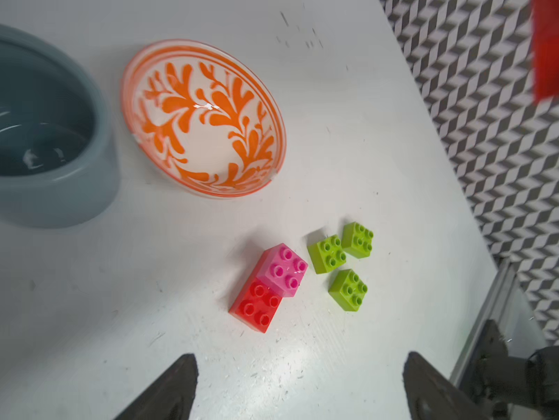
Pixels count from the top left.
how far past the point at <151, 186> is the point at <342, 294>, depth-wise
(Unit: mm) 40 mm
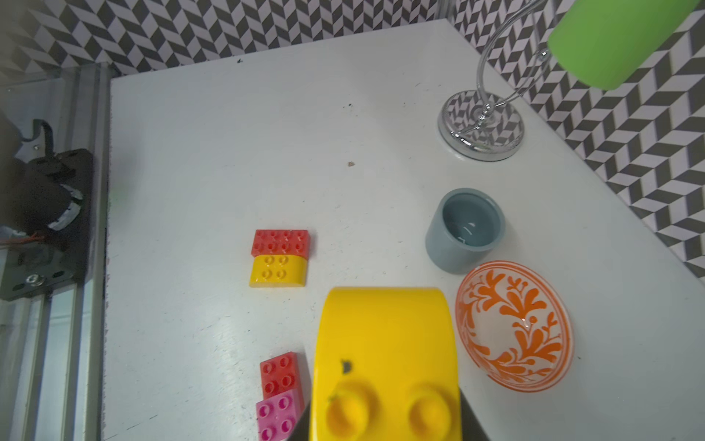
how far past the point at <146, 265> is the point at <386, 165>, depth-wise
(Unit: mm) 97 mm
